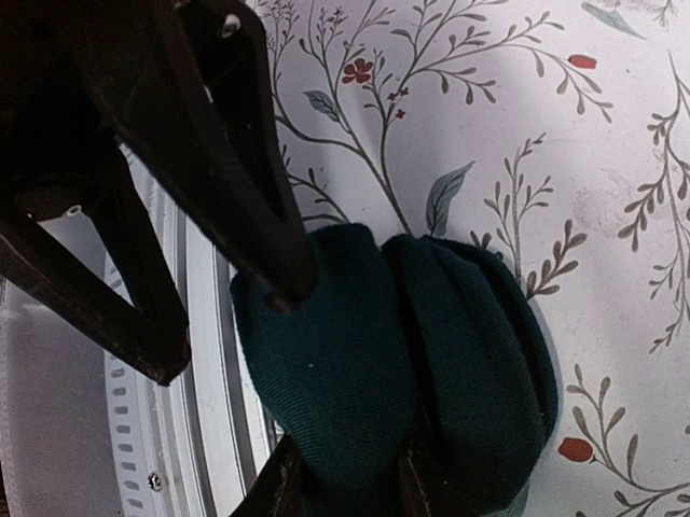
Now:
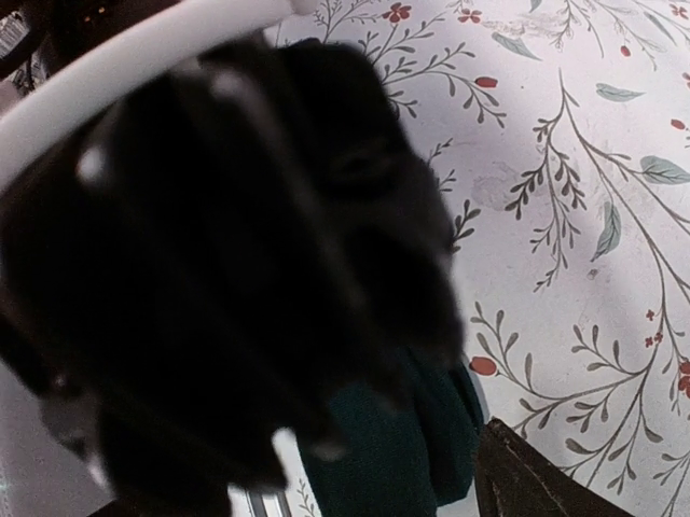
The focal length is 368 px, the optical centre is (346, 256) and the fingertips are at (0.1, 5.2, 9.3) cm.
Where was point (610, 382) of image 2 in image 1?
out of view
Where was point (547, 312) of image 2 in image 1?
[662, 381]
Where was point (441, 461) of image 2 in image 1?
out of view
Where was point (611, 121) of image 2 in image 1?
out of view
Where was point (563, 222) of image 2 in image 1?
[688, 258]
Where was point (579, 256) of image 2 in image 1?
out of view
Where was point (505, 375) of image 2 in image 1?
[601, 462]
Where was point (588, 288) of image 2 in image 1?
out of view
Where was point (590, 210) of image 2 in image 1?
out of view
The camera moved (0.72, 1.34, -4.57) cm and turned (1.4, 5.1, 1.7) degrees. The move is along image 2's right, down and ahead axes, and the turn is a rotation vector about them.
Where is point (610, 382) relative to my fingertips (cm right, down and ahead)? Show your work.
Same point in image 1: out of view, so can't triangulate
Depth ≈ 10.9 cm
Right of the camera ≈ 10.0 cm
Down from the camera ≈ 4.8 cm
Offset = (right, down, depth) - fingertips = (10.0, 4.8, 10.9) - (0.1, 5.2, 9.3) = (9.9, -0.4, 1.6) cm
Would closing now pinch that exact spot? no
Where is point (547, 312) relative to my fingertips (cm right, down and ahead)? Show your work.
Same point in image 1: (662, 381)
Lens distortion: too large to triangulate
Depth ≈ 12.6 cm
Right of the camera ≈ 7.7 cm
Down from the camera ≈ 2.2 cm
Offset = (right, down, depth) - fingertips = (7.7, 2.2, 12.6) - (0.1, 5.2, 9.3) = (7.6, -3.0, 3.3) cm
Would closing now pinch that exact spot? no
